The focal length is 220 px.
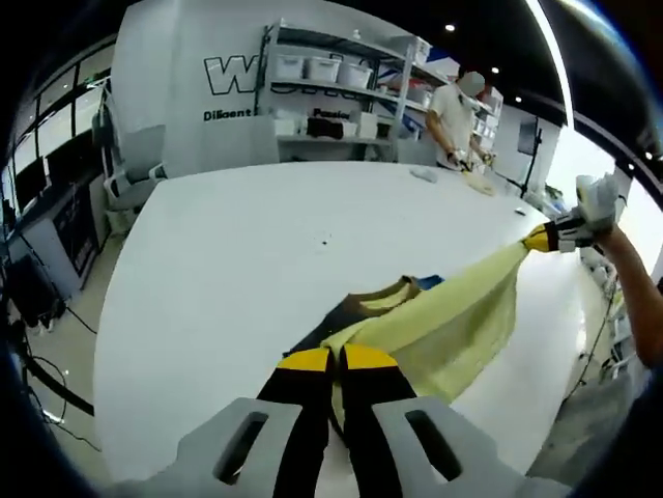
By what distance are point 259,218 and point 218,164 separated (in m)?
0.731

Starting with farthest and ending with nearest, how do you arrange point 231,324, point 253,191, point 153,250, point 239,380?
point 253,191 → point 153,250 → point 231,324 → point 239,380

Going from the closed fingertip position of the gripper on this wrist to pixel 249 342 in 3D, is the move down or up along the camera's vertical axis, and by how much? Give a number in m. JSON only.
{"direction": "down", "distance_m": 0.073}

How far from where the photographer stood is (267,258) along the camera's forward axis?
1.292ft

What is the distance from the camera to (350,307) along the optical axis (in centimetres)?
32.1

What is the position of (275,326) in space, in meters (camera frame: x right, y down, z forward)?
(-0.085, 0.107, 0.284)

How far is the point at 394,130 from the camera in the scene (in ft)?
7.236

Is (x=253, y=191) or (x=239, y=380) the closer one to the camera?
(x=239, y=380)

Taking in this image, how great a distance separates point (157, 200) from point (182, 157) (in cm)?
181.1

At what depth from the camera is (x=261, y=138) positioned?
1.057 metres

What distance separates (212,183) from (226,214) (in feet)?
0.853

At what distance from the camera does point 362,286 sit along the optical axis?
14.53 inches

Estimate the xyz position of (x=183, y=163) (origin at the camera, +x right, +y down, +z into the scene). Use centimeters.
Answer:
(-162.7, -90.8, 180.2)

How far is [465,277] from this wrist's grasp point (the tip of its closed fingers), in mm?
123

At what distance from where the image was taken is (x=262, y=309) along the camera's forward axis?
30.2 cm

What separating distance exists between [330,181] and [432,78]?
9.006 ft

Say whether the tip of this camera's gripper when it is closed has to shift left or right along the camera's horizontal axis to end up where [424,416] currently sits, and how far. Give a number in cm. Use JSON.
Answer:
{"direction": "right", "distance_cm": 3.0}

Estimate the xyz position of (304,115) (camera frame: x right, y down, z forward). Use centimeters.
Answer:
(-33.0, -134.4, 192.3)

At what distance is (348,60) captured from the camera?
201.3cm

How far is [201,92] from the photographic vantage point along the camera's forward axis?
1497 mm

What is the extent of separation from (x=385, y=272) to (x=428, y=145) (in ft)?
4.431

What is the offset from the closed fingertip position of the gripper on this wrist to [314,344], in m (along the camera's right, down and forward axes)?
(-0.027, 0.075, 0.143)

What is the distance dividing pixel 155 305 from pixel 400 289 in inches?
16.44

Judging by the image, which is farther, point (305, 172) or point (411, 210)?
point (305, 172)

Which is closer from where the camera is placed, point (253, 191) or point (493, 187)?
point (253, 191)

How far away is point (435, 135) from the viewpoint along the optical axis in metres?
1.287

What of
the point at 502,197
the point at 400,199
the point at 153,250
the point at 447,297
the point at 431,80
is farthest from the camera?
the point at 431,80
